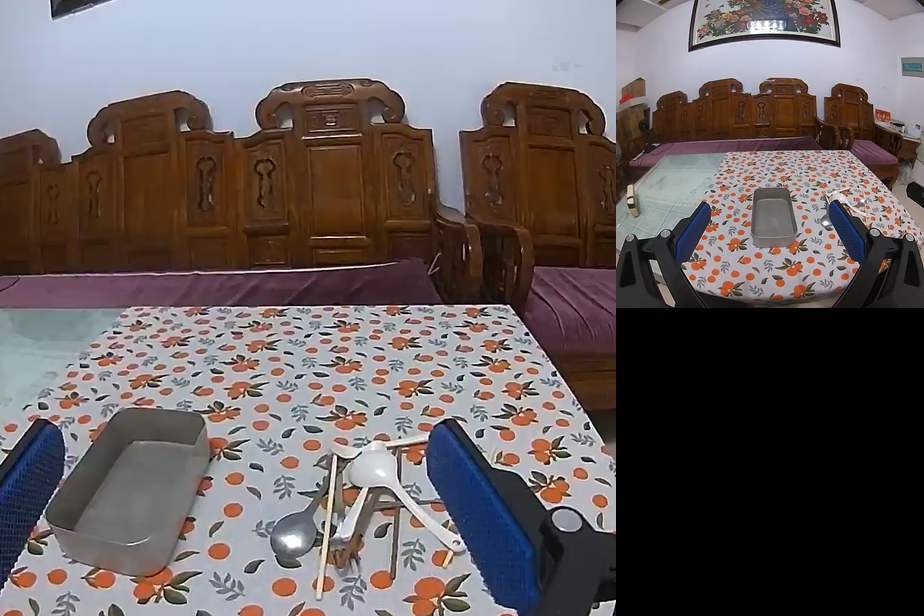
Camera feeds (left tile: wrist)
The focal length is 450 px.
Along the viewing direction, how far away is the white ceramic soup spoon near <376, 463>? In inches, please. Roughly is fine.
18 inches
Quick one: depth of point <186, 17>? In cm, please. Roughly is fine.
139 centimetres
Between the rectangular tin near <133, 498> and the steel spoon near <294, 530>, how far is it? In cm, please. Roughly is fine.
18 centimetres
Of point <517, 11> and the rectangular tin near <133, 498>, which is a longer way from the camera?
Point <517, 11>
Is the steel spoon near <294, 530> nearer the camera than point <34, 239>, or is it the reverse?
The steel spoon near <294, 530>
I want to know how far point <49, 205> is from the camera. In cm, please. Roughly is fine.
163 centimetres
